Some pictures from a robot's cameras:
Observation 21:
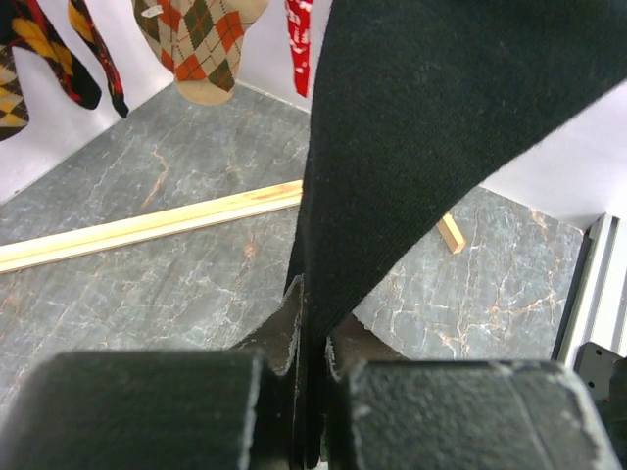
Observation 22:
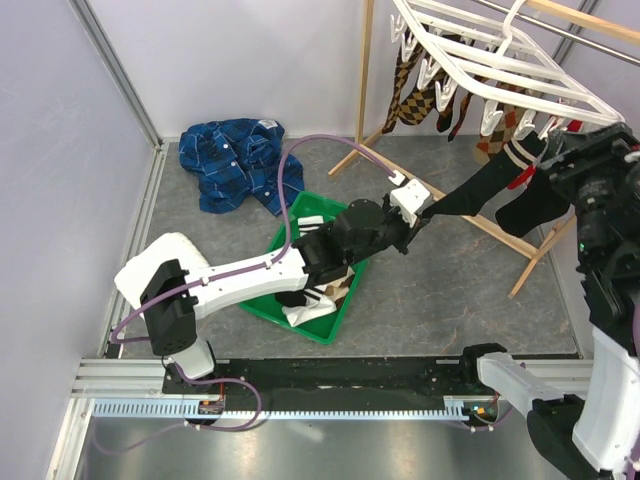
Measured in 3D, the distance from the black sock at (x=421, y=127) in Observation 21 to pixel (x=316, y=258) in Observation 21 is 1.5 in.
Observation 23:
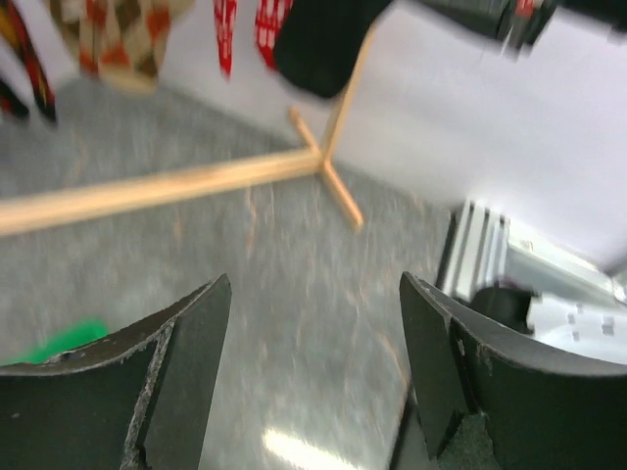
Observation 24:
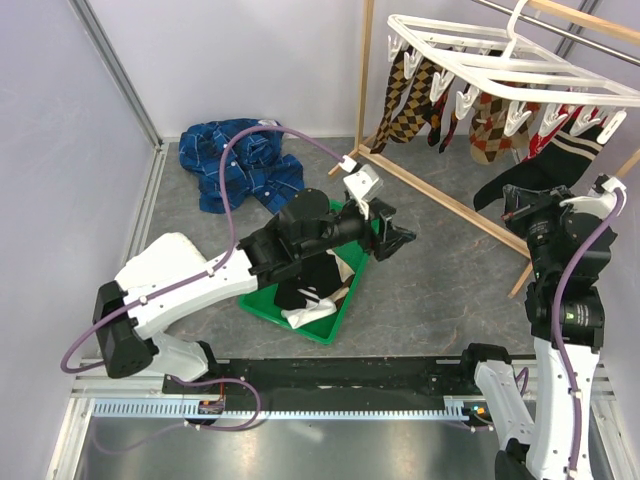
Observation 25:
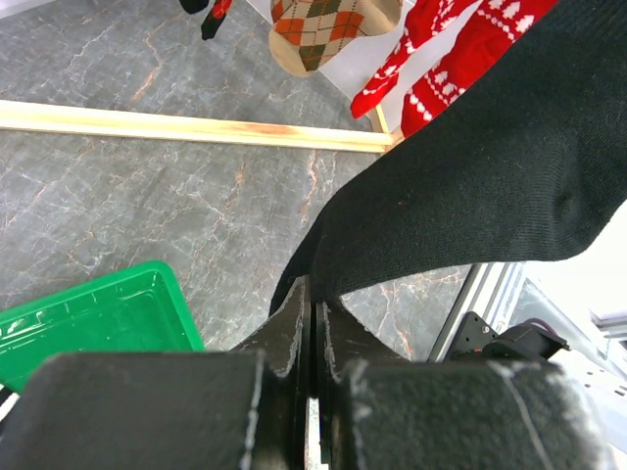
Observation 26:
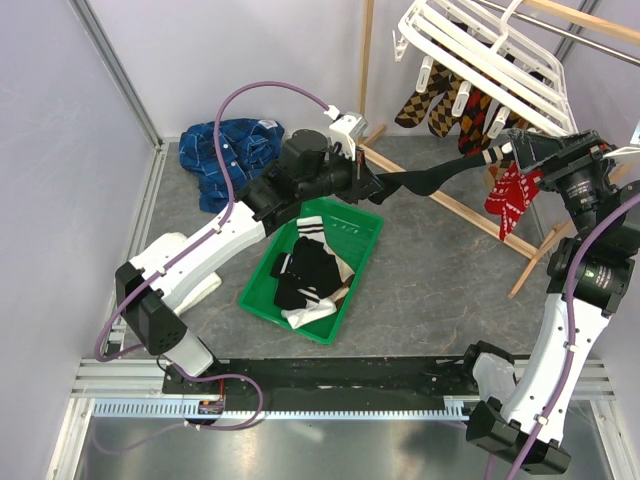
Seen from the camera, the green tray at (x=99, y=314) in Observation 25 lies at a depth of 15.4 in.
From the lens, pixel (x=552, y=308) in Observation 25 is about 27.6 in away.
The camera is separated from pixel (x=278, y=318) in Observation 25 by 3.9 in.
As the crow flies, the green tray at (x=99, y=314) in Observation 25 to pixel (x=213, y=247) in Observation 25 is 5.6 in.
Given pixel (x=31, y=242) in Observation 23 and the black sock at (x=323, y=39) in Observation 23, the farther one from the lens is pixel (x=31, y=242) in Observation 23.
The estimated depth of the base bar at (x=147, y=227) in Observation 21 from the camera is 18.8 in.
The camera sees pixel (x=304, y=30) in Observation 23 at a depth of 10.1 in.
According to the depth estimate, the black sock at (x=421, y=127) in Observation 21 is 3.3 in from the camera.
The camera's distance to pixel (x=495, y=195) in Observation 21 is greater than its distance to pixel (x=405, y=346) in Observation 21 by 4.9 in.
